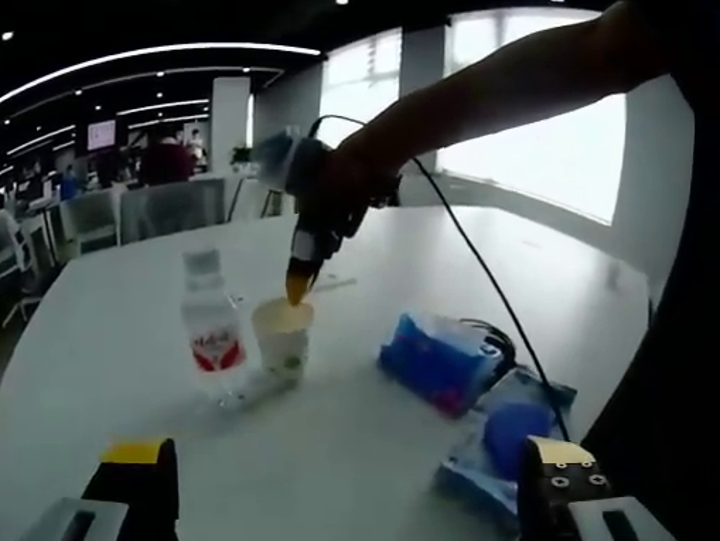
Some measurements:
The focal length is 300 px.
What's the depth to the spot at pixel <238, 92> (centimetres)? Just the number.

432.4

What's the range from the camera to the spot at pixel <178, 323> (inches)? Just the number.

16.9

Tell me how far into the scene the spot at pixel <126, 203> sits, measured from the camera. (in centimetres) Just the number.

91.1

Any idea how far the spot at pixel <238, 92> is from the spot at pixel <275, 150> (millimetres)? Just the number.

5472

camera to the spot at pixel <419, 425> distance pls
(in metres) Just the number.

0.290

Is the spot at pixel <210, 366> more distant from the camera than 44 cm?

nope

